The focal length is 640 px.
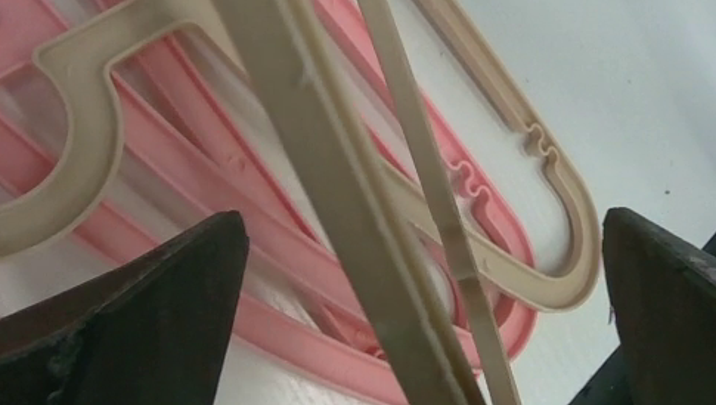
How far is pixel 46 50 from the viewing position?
0.205 metres

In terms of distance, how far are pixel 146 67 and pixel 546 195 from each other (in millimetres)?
191

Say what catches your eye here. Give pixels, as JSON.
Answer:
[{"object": "beige hanger bar", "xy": [282, 113]}]

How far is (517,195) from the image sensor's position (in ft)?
0.989

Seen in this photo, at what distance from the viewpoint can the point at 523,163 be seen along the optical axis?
1.005 ft

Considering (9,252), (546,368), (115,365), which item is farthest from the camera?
(546,368)

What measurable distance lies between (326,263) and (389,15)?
11.3cm

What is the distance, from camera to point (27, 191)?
0.203 m

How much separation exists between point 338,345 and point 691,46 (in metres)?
0.299

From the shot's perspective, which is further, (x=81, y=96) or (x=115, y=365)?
(x=81, y=96)

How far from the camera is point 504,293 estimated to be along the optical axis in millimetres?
286

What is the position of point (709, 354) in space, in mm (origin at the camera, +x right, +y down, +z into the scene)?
(52, 22, 90)

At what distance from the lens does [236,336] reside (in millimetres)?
239

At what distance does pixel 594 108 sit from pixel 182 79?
0.708 ft

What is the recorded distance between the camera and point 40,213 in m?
0.197

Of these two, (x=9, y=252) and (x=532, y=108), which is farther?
(x=532, y=108)

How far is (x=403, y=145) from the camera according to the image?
10.85 inches

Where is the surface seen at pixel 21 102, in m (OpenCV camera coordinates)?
(-0.102, -0.031, 0.204)
